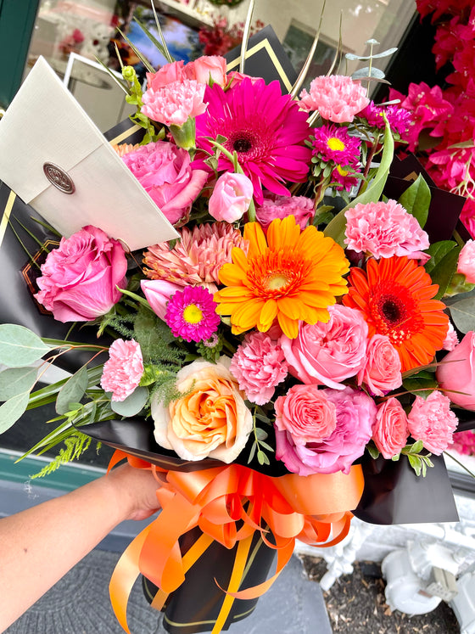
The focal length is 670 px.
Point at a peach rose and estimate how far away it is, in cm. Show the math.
Pixel: (204, 414)
Edge pixels: (192, 459), (221, 356)
Apparent size = √((221 − 192)² + (459 − 356)²) = 107 px
Physical size ≈ 8.1 cm
Depth = focal length × physical size / apparent size = 670 × 8.1 / 107 = 50.7 cm
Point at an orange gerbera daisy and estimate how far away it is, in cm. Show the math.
Pixel: (281, 278)
Edge pixels: (216, 309), (343, 251)
Apparent size = √((343 − 216)² + (309 − 251)²) = 140 px
Physical size ≈ 9.8 cm
Depth = focal length × physical size / apparent size = 670 × 9.8 / 140 = 46.9 cm
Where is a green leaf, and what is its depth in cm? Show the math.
Pixel: (367, 194)
Edge pixels: (333, 238), (393, 140)
Apparent size = √((393 − 333)² + (238 − 140)²) = 115 px
Physical size ≈ 8.2 cm
Depth = focal length × physical size / apparent size = 670 × 8.2 / 115 = 47.8 cm
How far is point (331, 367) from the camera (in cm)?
47.7
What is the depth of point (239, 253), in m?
0.472
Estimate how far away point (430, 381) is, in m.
0.547
